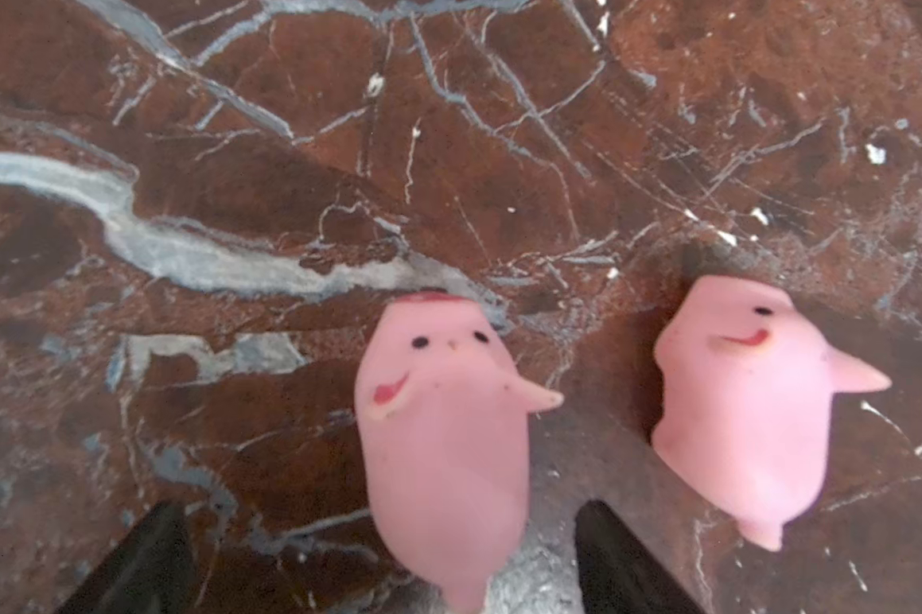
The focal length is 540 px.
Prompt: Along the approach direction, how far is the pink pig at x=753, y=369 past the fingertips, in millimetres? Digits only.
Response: 18

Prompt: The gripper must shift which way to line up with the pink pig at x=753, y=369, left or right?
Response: right

